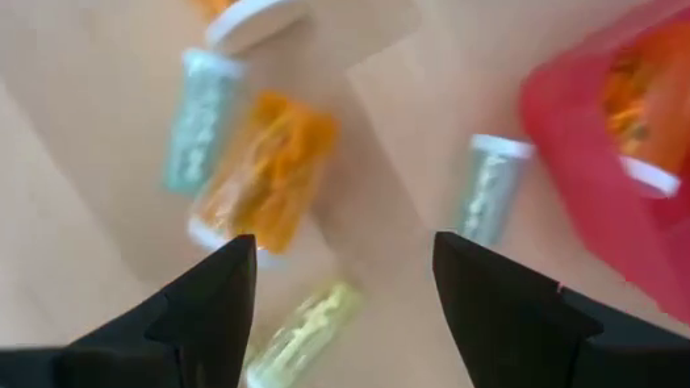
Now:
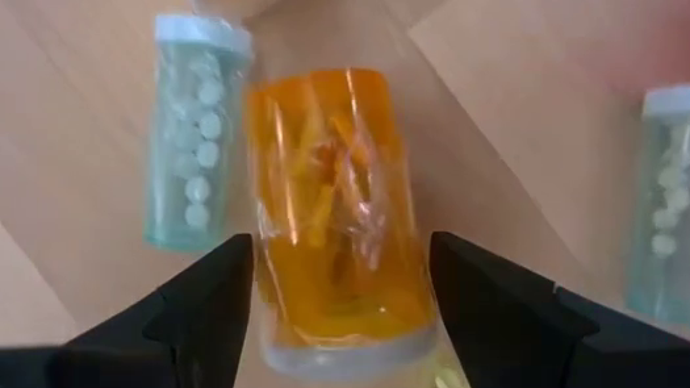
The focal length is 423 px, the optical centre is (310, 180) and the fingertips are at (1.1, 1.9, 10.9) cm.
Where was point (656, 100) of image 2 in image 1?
[477, 139]
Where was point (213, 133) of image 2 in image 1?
[210, 121]
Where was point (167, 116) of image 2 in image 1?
[182, 108]
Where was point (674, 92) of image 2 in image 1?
[487, 137]
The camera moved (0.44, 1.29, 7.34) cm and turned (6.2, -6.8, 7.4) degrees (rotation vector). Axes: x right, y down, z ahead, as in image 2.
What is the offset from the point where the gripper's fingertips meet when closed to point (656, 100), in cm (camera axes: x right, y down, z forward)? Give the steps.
Same point in image 1: (477, 139)
Lens distortion: small
Without the rotation = (477, 139) rotated by (-6.2, 6.8, -7.4) degrees = (532, 158)
Disparity in x = 532 − 656 = -124 px
Pixels from centre = 532 − 310 = 222 px
Depth = (focal length × move right − pixels from centre × move ahead) ÷ disparity = (423 × 0.44 − 222 × 7.34) ÷ (-124) = (186.12 − 1629.48) ÷ (-124) = -1443.36 ÷ (-124) = 11.6 cm
Right of the camera = (x − centre x) × depth ÷ focal length = (656 − 310) × 11.6 ÷ 423 = 9.5 cm
Down from the camera = (y − centre y) × depth ÷ focal length = (100 − 180) × 11.6 ÷ 423 = -2.2 cm
Offset = (right, down, depth) − fingertips = (9.5, -2.2, 11.6) − (1.1, 1.9, 10.9) = (8.4, -4.1, 0.7) cm
Is that point where the fingertips would close? no
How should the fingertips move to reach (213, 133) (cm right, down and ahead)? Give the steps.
Same point in image 1: (210, 121)
Lens distortion: small
Without the rotation = (210, 121) rotated by (-6.2, 6.8, -7.4) degrees = (259, 178)
Disparity in x = 259 − 213 = 46 px
Pixels from centre = 259 − 310 = -51 px
Depth = (focal length × move right − pixels from centre × move ahead) ÷ disparity = (423 × 0.44 − (-51) × 7.34) ÷ 46 = (186.12 − (-374.34)) ÷ 46 = 560.46 ÷ 46 = 12.2 cm
Right of the camera = (x − centre x) × depth ÷ focal length = (213 − 310) × 12.2 ÷ 423 = -2.8 cm
Down from the camera = (y − centre y) × depth ÷ focal length = (133 − 180) × 12.2 ÷ 423 = -1.4 cm
Offset = (right, down, depth) − fingertips = (-2.8, -1.4, 12.2) − (1.1, 1.9, 10.9) = (-3.9, -3.3, 1.3) cm
Is that point where the fingertips would close? no
